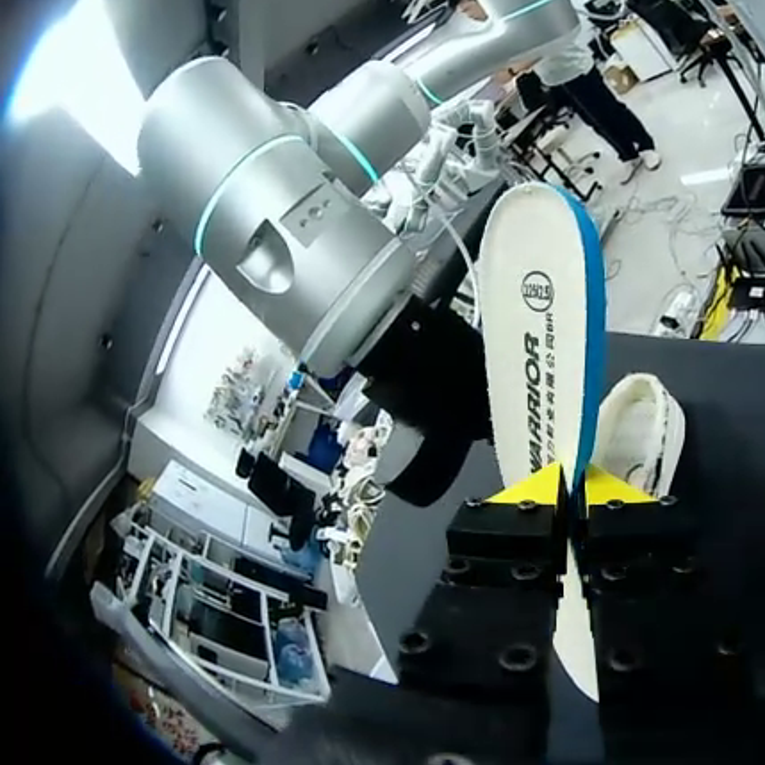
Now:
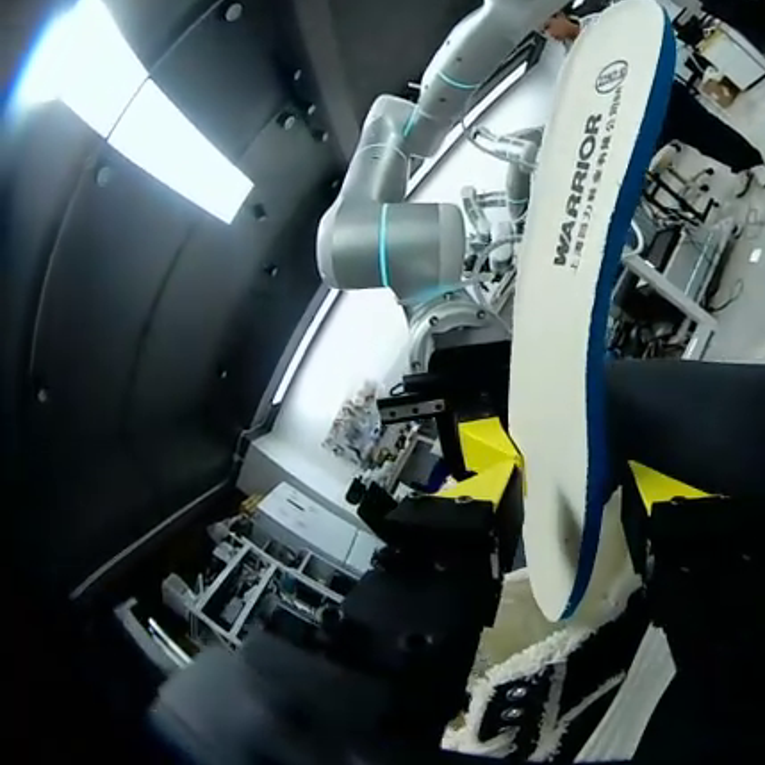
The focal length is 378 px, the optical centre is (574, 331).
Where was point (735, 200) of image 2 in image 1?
[619, 186]
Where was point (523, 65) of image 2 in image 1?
[431, 25]
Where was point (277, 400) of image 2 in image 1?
[159, 370]
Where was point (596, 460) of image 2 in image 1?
moved
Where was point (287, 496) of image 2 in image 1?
[178, 476]
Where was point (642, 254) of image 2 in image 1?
hidden
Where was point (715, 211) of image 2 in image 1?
[598, 193]
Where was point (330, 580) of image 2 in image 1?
[234, 563]
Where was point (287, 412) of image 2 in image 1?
[169, 382]
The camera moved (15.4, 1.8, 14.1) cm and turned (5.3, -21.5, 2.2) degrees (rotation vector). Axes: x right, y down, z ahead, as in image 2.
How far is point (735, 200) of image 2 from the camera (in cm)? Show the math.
Same point in image 1: (619, 186)
Lens distortion: too large to triangulate
Depth: about 209.2 cm
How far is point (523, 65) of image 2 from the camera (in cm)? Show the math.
Same point in image 1: (431, 25)
Lens distortion: too large to triangulate
Depth: about 465.6 cm
